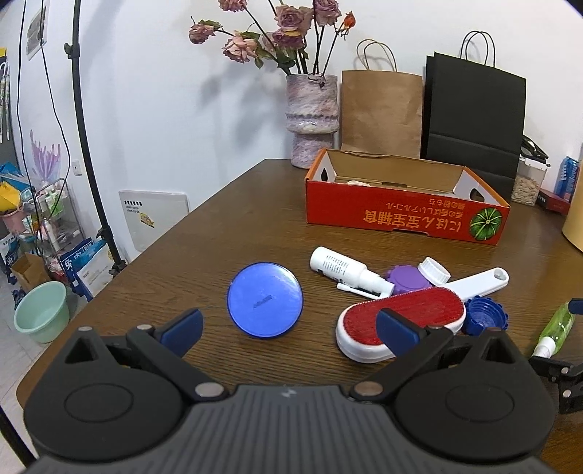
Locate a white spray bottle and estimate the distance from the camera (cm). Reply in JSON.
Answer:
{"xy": [346, 272], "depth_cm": 27.8}

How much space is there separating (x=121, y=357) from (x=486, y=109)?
2.345 feet

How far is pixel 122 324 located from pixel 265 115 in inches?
26.77

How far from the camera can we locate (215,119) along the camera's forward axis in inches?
30.63

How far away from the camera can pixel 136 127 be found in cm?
87.1

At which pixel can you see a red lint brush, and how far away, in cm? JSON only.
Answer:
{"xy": [430, 306], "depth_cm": 21.9}

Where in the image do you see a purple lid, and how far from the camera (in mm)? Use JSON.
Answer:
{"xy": [406, 280], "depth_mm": 268}

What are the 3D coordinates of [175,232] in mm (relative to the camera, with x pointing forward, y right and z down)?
(404, -182, -17)

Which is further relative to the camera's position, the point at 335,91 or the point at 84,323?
the point at 335,91

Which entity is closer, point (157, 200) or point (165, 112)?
point (165, 112)

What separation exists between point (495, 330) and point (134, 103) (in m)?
1.155

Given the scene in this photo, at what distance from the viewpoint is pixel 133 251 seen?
4.132 ft

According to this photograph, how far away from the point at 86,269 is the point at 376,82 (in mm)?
1396

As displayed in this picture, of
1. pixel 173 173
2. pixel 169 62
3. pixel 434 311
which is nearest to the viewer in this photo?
pixel 434 311

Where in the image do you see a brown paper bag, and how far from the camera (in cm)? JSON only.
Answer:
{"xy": [381, 109], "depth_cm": 57.3}

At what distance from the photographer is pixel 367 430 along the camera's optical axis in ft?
0.146

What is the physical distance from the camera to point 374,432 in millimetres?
44

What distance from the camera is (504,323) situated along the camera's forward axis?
0.646ft

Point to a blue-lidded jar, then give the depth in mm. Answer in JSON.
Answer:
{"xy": [265, 300], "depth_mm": 223}

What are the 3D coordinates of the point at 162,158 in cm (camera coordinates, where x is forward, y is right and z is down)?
(91.2, -48.4, -32.2)

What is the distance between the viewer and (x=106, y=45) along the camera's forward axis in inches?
27.61

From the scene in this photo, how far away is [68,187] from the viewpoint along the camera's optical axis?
119.9 centimetres

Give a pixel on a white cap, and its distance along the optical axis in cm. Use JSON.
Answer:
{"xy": [434, 271], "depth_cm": 26.5}
